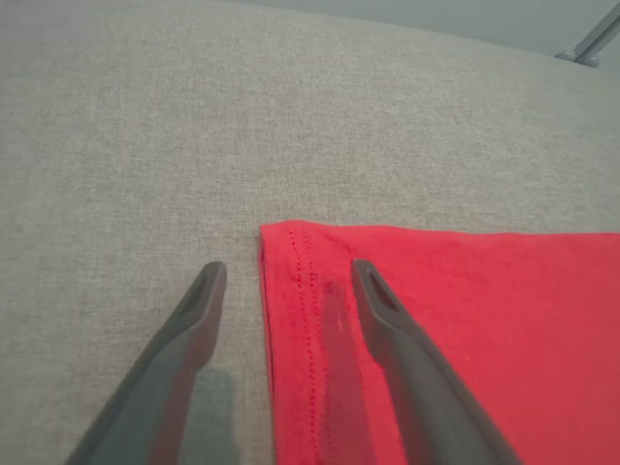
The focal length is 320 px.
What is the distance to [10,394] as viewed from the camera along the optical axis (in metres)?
0.083

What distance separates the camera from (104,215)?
11.5 cm

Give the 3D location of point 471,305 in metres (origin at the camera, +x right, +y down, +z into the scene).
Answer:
(0.065, 0.030, 0.130)

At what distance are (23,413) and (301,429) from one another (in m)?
0.082

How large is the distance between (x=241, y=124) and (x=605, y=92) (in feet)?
1.039

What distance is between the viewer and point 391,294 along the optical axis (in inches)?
3.47

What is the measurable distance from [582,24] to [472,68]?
0.560 meters

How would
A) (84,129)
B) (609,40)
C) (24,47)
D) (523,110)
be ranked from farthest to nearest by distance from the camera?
(609,40) → (523,110) → (24,47) → (84,129)

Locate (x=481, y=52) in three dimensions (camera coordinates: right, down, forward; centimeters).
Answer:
(13.6, -14.2, 25.8)

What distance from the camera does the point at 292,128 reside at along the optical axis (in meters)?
0.160

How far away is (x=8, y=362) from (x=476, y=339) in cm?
16.1

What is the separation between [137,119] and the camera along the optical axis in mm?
142

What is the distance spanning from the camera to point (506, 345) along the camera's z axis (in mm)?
124

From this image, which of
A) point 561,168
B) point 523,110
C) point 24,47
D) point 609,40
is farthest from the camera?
point 609,40

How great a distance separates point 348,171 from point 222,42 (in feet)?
0.375

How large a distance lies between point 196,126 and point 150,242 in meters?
0.063

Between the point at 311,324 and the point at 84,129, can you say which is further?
the point at 84,129

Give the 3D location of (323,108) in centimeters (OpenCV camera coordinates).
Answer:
(0.7, -6.6, 17.3)

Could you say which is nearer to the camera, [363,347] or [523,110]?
[363,347]

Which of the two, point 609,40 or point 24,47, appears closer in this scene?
point 24,47

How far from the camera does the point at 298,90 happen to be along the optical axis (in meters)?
0.176

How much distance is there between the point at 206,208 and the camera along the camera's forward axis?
4.97 inches

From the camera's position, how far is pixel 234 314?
0.356 feet
